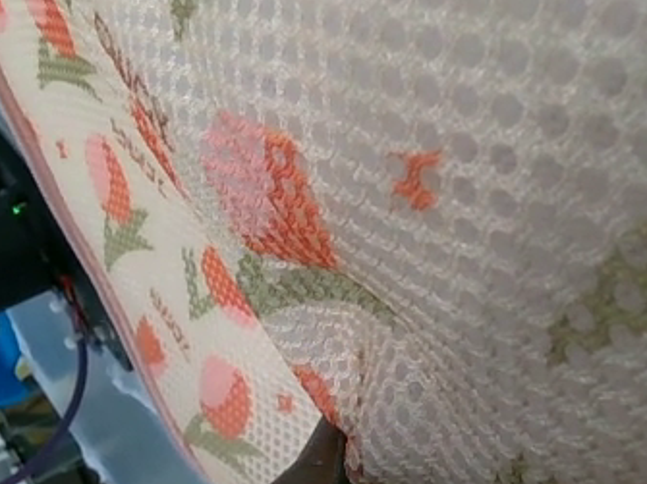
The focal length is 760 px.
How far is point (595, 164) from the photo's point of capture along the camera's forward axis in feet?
0.229

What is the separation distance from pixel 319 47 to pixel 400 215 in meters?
0.023

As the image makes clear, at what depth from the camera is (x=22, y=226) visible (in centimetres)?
45.5

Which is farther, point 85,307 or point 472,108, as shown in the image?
point 85,307

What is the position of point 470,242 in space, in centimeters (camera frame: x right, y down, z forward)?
(1.6, 0.0, 8.2)

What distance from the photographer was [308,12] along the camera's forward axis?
9.5 cm

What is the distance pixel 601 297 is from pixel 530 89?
2.2 centimetres

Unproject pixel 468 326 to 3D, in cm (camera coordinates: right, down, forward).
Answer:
(1.7, 1.0, 8.5)

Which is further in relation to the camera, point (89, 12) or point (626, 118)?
point (89, 12)

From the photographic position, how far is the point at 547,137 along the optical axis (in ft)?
0.238

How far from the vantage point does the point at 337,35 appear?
9.1 cm

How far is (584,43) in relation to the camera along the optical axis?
0.223 ft

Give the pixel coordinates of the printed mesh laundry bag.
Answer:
(586, 172)

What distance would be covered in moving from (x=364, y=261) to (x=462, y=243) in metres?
0.020

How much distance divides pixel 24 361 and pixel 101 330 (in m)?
0.599

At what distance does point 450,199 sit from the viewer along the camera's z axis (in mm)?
83

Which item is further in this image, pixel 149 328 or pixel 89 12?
pixel 149 328

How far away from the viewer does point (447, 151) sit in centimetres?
8.2
